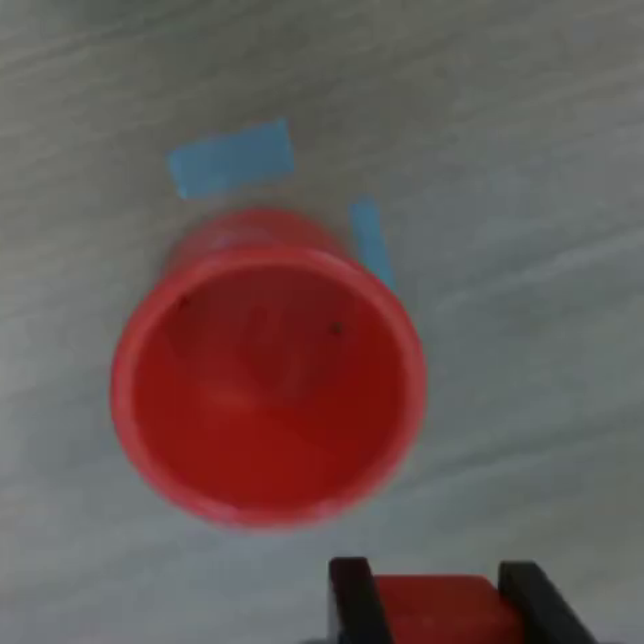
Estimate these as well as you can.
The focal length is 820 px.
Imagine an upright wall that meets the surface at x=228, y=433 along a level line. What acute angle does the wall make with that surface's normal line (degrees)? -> about 89 deg
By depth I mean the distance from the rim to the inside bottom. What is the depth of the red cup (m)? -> about 0.069m
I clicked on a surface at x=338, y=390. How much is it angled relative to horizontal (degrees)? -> about 86 deg
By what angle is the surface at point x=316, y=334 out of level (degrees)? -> about 5 deg
